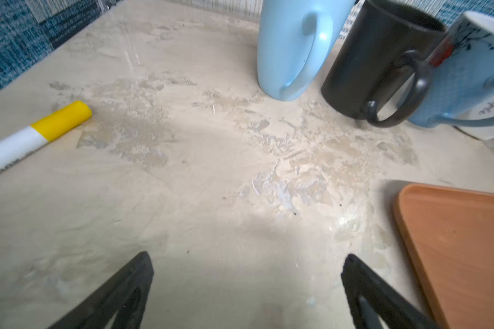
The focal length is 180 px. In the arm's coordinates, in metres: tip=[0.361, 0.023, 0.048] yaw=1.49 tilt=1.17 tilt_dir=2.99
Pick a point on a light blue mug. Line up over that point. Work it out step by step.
Light blue mug: at (287, 48)
Spot straight below the gripper: (243, 277)
Offset right in the picture ≈ 0.030 m
Offset up in the picture ≈ 0.165 m
Picture right, in the arm's axes = (cos(yaw), sin(yaw)) = (cos(1.49), sin(1.49)) = (0.081, 0.997)
Picture up, in the arm's axes = (-sin(yaw), cos(yaw)) = (-0.997, 0.081)
Move = offset right * picture right + offset up * picture up = 0.030 * (0.081, 0.997) + 0.165 * (-0.997, 0.081) = (-0.162, 0.043) m
Goal = tip + move = (0.361, 0.023) + (-0.162, 0.043) = (0.199, 0.066) m
Distance to move = sqrt((-0.162)^2 + 0.043^2) = 0.168 m
Already lined up (within 0.02 m)? 0.168 >= 0.02, so no
